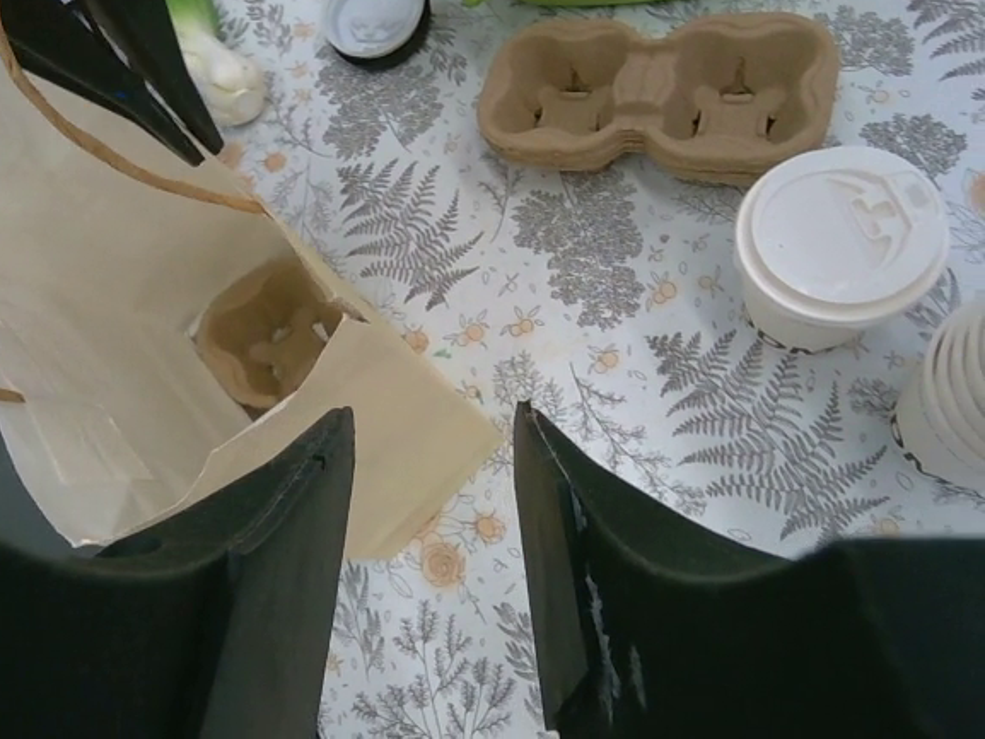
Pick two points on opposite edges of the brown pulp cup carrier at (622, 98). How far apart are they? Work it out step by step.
Physical span ≈ 21.3 cm
Edges: (480, 98), (833, 98)
Span in the image = 833 - 480 = 353 px
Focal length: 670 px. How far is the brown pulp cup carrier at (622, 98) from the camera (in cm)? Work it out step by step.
Depth = focal length * physical span / span in the image = 670 * 21.3 / 353 = 40.4 cm
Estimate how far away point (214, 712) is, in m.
0.066
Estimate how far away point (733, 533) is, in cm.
38.5
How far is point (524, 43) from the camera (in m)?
0.464
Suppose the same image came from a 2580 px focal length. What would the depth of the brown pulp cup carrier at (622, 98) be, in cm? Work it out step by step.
Depth = focal length * physical span / span in the image = 2580 * 21.3 / 353 = 155.7 cm
